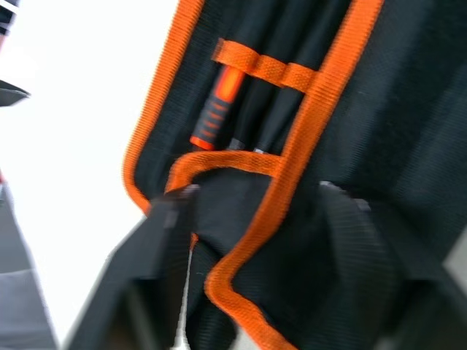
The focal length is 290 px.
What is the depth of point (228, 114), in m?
0.12
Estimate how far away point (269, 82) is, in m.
0.12
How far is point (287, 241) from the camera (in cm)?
9.8
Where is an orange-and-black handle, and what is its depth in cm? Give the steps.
Position in the image: (224, 91)
Edge pixels: (200, 148), (234, 67)
Apparent size = sqrt((234 - 200)^2 + (148 - 67)^2) = 88 px
Actual size: about 3.8 cm
Depth = focal length * actual size / apparent size = 290 * 3.8 / 88 = 12.5 cm
